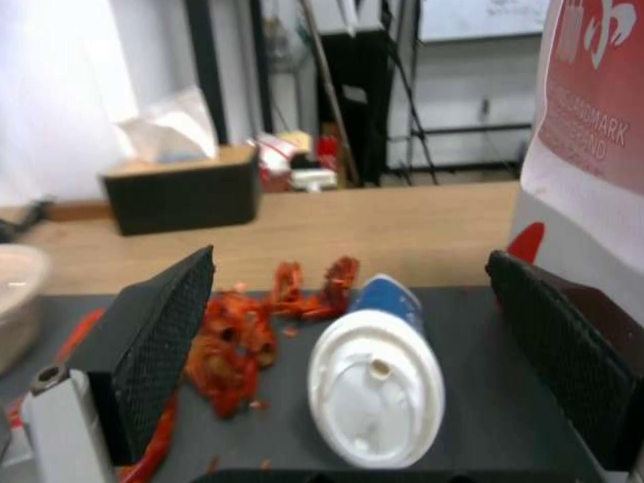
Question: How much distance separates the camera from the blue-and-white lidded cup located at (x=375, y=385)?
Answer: 0.241 meters.

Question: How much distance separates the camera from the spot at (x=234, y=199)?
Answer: 0.553 meters.

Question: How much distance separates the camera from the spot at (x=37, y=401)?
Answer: 0.062 meters.

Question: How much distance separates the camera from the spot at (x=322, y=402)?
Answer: 0.239 meters.

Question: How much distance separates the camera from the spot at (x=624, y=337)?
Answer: 0.078 meters.

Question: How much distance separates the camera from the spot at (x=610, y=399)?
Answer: 0.074 meters.

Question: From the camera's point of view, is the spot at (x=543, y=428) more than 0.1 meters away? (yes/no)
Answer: Yes.

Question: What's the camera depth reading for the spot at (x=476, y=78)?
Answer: 2.363 meters.

